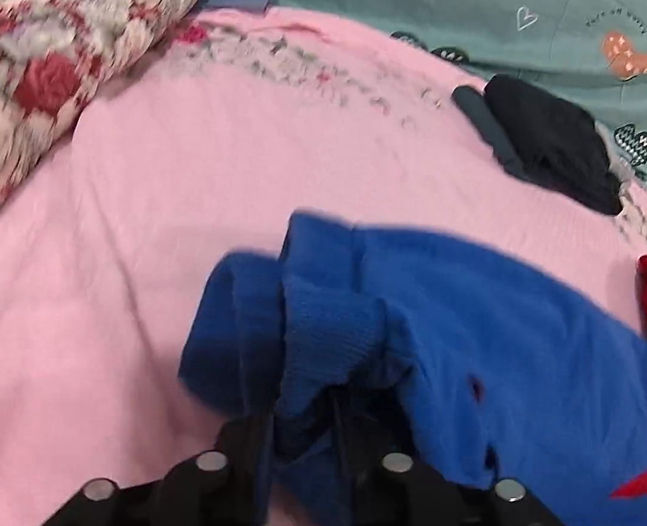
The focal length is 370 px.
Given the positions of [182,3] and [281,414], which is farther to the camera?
[182,3]

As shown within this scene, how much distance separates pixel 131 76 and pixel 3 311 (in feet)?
0.99

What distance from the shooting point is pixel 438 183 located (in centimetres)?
32.4

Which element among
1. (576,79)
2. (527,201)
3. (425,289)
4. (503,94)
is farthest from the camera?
(576,79)

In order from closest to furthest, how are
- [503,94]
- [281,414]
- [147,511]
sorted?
[147,511]
[281,414]
[503,94]

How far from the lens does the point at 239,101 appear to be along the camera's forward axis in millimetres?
331

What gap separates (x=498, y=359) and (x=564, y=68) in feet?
2.24

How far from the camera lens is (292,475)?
11.3 cm

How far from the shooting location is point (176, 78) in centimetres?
34.1

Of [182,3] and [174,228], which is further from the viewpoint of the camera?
[182,3]

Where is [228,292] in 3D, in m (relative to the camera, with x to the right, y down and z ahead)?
(-0.035, 0.011, 0.135)

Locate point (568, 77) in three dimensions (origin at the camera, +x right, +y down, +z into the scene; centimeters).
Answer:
(48.7, -37.9, 55.1)

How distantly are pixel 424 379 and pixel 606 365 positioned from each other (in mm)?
181

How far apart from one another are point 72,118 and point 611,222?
2.177ft

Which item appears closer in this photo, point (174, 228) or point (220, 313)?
point (220, 313)

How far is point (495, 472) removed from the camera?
132 millimetres

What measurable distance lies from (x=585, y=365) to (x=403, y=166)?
22.4 centimetres

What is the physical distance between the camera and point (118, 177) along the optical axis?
0.23m

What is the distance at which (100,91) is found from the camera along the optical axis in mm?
290

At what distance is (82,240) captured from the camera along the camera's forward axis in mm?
176

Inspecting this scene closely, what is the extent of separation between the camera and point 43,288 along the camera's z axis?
0.16 metres

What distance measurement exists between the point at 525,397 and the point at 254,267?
14.4 centimetres

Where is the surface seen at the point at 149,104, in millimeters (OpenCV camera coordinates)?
(-159, -153, 299)
